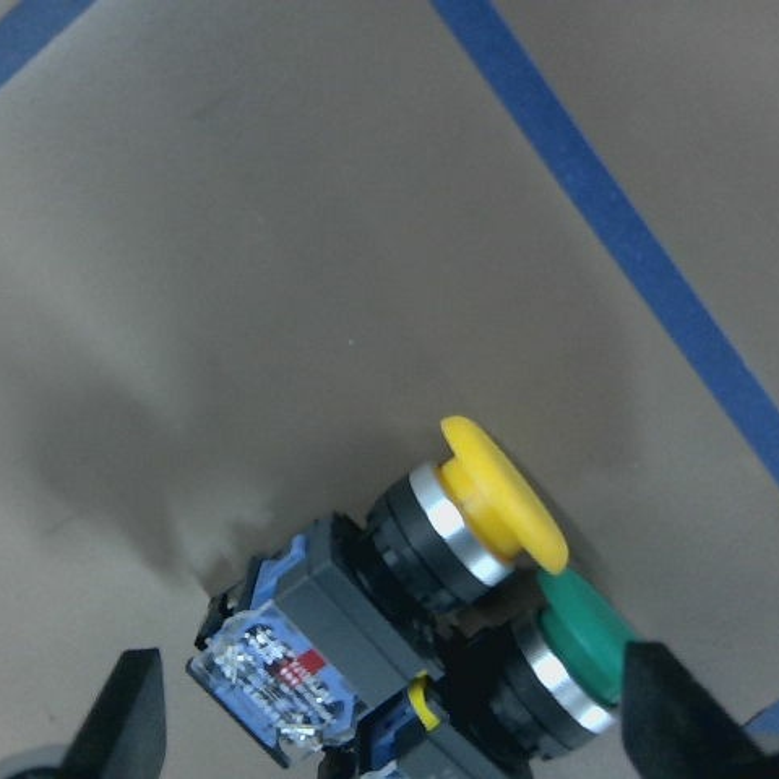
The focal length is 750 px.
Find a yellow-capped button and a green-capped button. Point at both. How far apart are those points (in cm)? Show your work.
Yellow-capped button: at (495, 512), depth ≈ 15.5 cm
Green-capped button: at (581, 643), depth ≈ 16.0 cm
Offset in the image plane ≈ 3.5 cm
Depth offset = 16.0 - 15.5 = 0.5 cm
Distance = √(offset in the image plane² + depth offset²) = √(3.5² + 0.5²) = 3.5 cm
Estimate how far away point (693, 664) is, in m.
0.192
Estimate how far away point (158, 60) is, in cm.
16.3
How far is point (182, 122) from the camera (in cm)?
16.5
